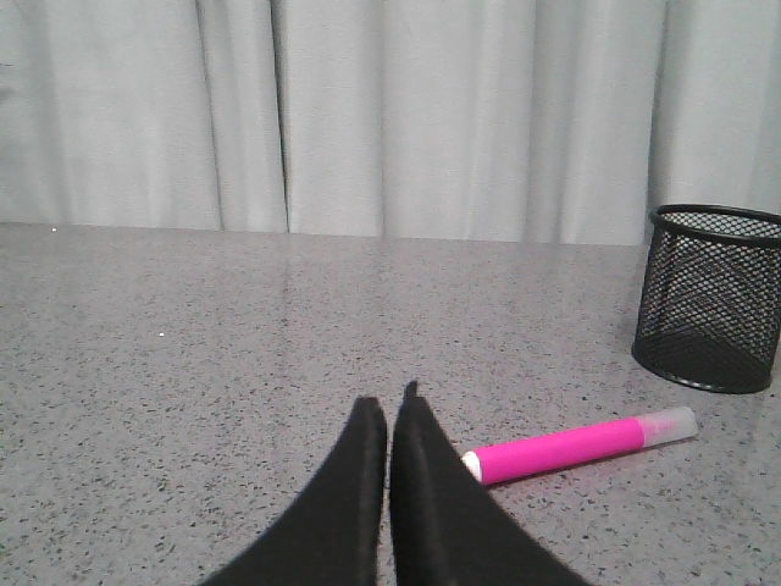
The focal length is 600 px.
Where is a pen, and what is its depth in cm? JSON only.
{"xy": [500, 463], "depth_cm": 26.7}
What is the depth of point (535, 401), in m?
0.342
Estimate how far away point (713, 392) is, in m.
0.358
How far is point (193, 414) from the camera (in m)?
0.317
